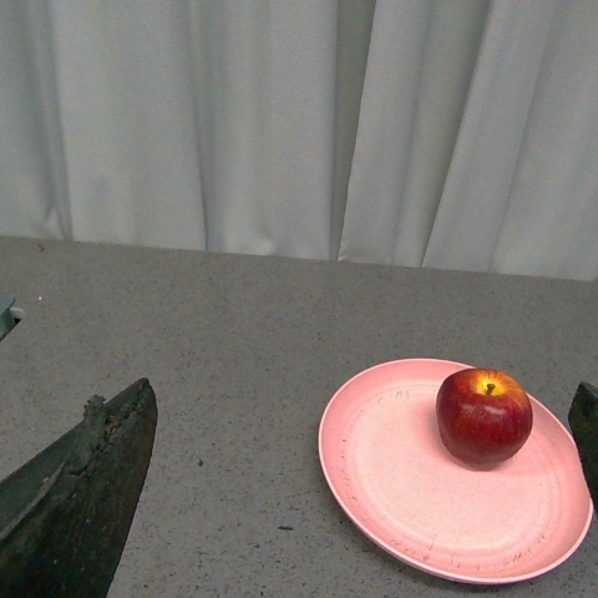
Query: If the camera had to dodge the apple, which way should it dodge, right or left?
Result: left
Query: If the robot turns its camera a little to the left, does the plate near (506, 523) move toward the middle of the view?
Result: no
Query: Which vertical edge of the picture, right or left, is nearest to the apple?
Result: right
